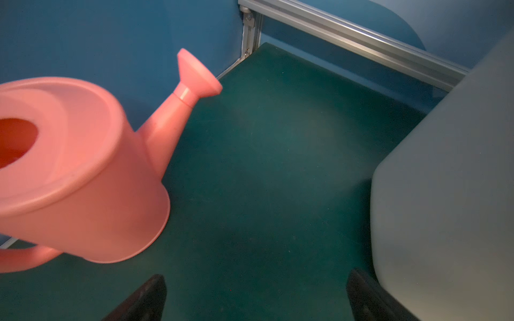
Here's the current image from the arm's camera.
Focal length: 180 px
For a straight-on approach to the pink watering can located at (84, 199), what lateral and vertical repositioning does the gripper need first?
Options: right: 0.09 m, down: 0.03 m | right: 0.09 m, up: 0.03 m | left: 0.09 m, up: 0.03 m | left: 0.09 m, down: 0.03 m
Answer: left: 0.09 m, up: 0.03 m
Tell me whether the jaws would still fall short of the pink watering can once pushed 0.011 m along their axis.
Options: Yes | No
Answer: Yes
